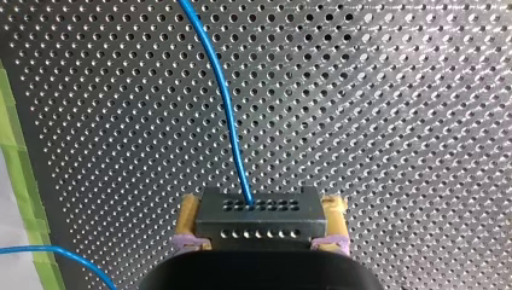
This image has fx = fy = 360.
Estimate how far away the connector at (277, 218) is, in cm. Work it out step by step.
True size ≈ 4.0 cm
Endpoints: (196, 218), (325, 218)
Size in the image = 325 - 196 = 129 px
Depth = focal length * true size / size in the image = 360 * 4.0 / 129 = 11.2 cm
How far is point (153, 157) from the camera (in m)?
0.483
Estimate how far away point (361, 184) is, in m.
0.460
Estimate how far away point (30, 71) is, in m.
0.452
